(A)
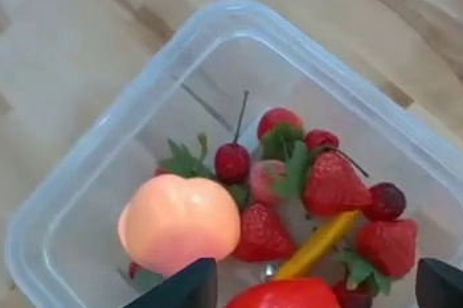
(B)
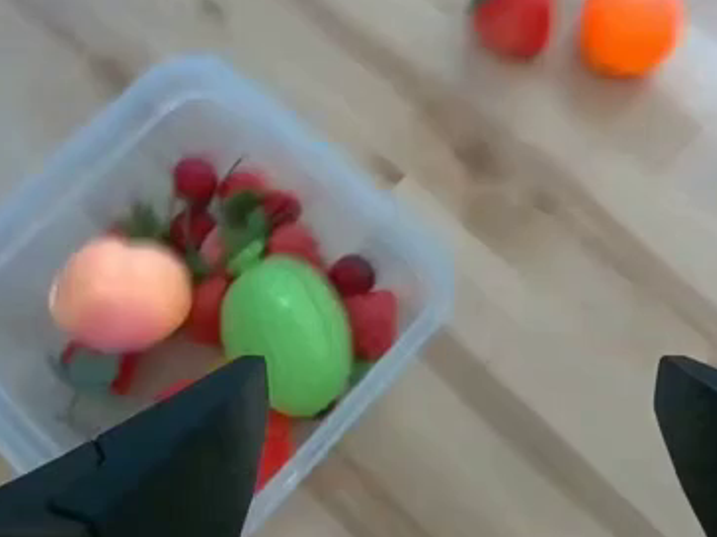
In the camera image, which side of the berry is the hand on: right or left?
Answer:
Right
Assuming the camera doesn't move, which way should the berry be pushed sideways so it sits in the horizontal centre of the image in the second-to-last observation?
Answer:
Left
